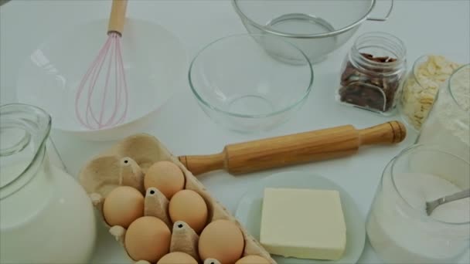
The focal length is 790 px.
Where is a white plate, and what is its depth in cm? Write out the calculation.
Location: (76, 57)
Opposite edges: (16, 83), (186, 63)
Apparent size = sqrt((186 - 16)**2 + (83 - 63)**2) = 171 px
True size ~ 23.3 cm
Distance from the camera = focal length * true size / apparent size = 790 * 23.3 / 171 = 107.6 cm
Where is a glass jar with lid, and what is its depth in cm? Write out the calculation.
Location: (373, 73)
Opposite edges: (362, 108), (386, 33)
Apparent size = sqrt((386 - 362)**2 + (108 - 33)**2) = 79 px
True size ~ 10.2 cm
Distance from the camera = focal length * true size / apparent size = 790 * 10.2 / 79 = 102.0 cm
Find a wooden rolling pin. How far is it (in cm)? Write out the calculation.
Location: (294, 149)
Opposite edges: (186, 166), (406, 130)
Apparent size = sqrt((406 - 186)**2 + (166 - 130)**2) = 223 px
True size ~ 27.7 cm
Distance from the camera = focal length * true size / apparent size = 790 * 27.7 / 223 = 98.1 cm
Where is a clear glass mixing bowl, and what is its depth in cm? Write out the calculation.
Location: (250, 82)
Opposite edges: (189, 79), (311, 83)
Apparent size = sqrt((311 - 189)**2 + (83 - 79)**2) = 122 px
True size ~ 16.9 cm
Distance from the camera = focal length * true size / apparent size = 790 * 16.9 / 122 = 109.4 cm
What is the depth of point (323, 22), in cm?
116.1
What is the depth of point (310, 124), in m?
1.04
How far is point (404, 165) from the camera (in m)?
0.89
